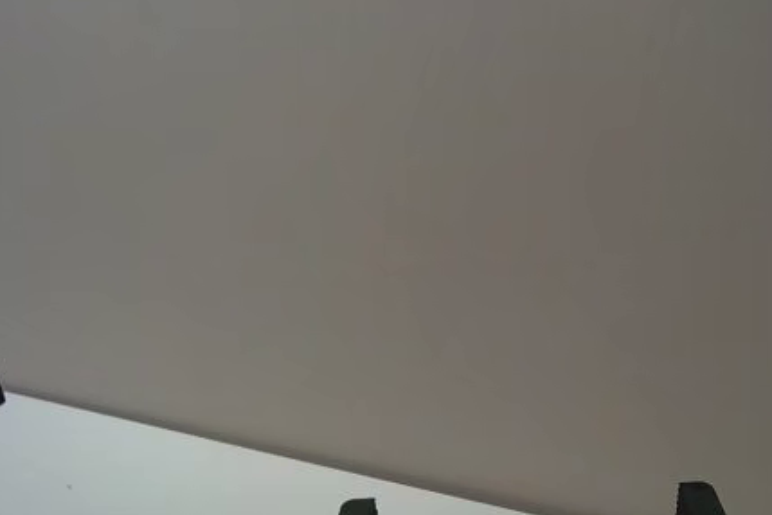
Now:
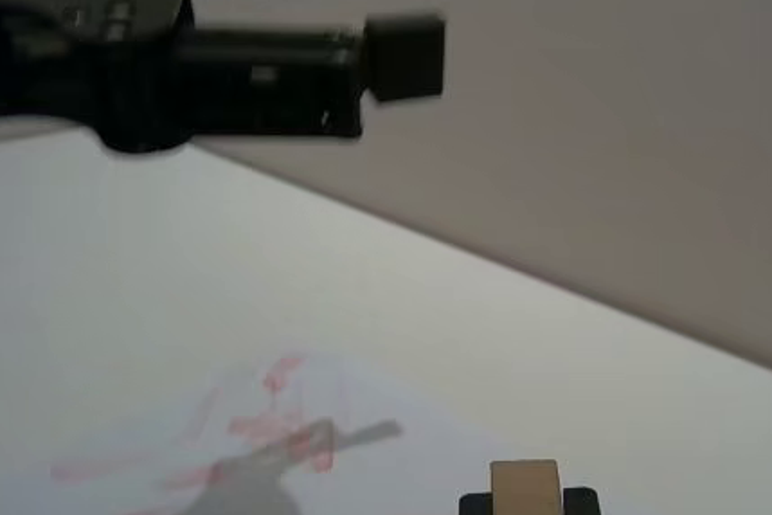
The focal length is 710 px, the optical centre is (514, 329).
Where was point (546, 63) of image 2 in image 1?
[212, 269]
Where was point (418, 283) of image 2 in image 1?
[127, 475]
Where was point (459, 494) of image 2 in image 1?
out of view
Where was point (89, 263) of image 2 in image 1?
out of view
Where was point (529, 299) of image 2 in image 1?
[234, 468]
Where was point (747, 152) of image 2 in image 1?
[380, 324]
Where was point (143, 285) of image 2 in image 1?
out of view
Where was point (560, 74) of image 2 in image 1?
[226, 277]
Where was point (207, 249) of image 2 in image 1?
out of view
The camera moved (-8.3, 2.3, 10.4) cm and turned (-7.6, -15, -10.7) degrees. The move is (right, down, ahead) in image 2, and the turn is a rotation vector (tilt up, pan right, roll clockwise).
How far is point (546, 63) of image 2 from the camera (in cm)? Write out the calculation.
Match in image 1: (212, 269)
Lens distortion: small
With the camera's turn undone = (212, 269) rotated by (7.6, 15, 10.7) degrees = (432, 144)
Shift in x = 432 - 546 = -114 px
Pixels from centre = 432 - 514 = -82 px
Depth = (focal length × move right - pixels from centre × move ahead) / shift = (710 × (-8.3) - (-82) × 10.4) / (-114) = (-5893 - (-852.8)) / (-114) = -5040.2 / (-114) = 44.2 cm
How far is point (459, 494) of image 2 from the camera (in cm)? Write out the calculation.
Match in image 1: out of view, so can't triangulate
Depth by eye ≈ 30.2 cm
